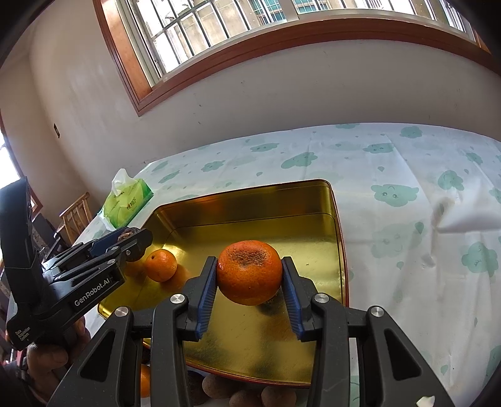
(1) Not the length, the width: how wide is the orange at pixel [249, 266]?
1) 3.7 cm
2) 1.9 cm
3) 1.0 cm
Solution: 1)
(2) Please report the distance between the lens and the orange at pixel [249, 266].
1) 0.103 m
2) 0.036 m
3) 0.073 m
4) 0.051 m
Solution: 1)
